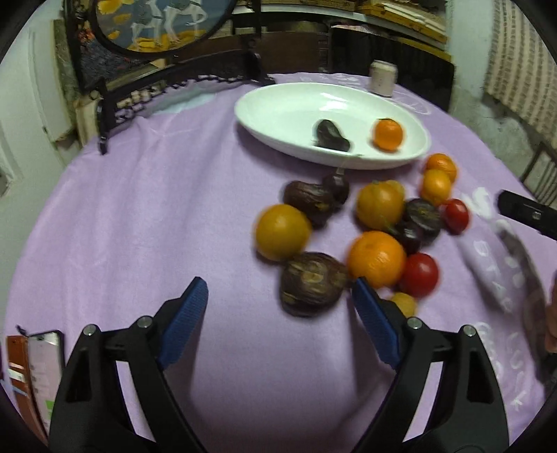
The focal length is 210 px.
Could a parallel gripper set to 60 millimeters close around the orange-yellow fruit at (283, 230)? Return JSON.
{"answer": true}
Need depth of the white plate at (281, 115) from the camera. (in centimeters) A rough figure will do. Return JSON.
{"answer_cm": 29}
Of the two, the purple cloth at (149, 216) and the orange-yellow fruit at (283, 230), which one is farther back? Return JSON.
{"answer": "purple cloth"}
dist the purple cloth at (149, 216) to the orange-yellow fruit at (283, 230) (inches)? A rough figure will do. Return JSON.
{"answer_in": 5}
